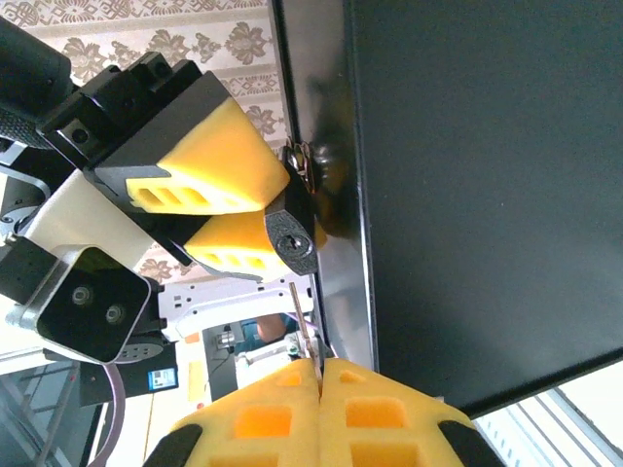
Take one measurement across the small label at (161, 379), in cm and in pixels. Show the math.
Actual size ≈ 7.1 cm
Edges: (148, 382), (176, 376)
Size in pixels = √((176 − 148)² + (382 − 376)²) = 29 px
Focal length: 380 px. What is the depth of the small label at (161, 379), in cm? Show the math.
Distance from the camera = focal length × actual size / size in pixels = 380 × 7.1 / 29 = 93.0 cm
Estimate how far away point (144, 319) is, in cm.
45.3
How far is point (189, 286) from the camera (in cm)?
48.4
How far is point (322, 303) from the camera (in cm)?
18.6
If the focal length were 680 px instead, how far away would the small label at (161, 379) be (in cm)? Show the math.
Distance from the camera = focal length × actual size / size in pixels = 680 × 7.1 / 29 = 166.5 cm
